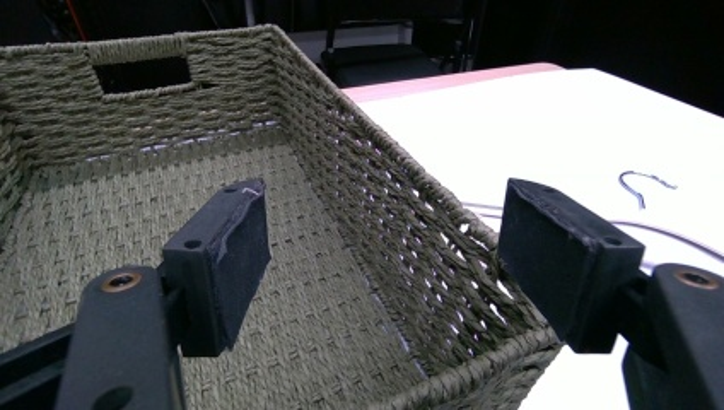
Can you tell how far the surface at x=164, y=313 is from the camera (metres)? No need to be exact. Digits only. 0.06
Give the range difference of the surface at x=369, y=55 relative to the surface at x=596, y=161. Answer in metres. No need to be exact. Digits only. 0.91
The surface at x=60, y=323 is how far from the camera (metres)? No need to be exact. Digits only. 0.24
Given 0.6 metres, is the surface at x=69, y=147 nearer the camera than that? Yep
Which is more close to camera, the surface at x=668, y=41 or the surface at x=367, y=176? surface at x=367, y=176
How far are the surface at x=60, y=323 and the surface at x=367, y=176 from each other (metres)? No need to be exact. Digits only. 0.22
